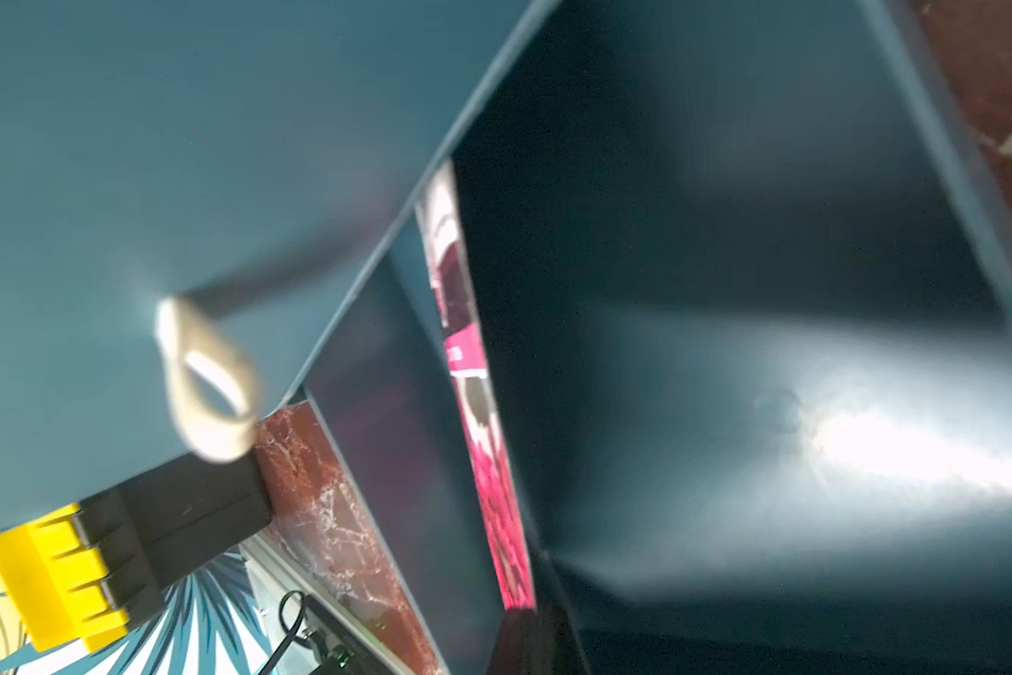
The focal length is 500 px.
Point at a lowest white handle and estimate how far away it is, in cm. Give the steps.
Location: (194, 349)
Edges: (197, 308), (227, 461)
Span in pixels = sqrt((227 - 197)**2 + (461 - 308)**2) = 156 px
Actual span ~ 2.3 cm
Depth = focal length * actual span / span in pixels = 500 * 2.3 / 156 = 7.4 cm
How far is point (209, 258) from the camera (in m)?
0.073
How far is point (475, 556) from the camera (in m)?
0.200
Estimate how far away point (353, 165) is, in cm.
7.2
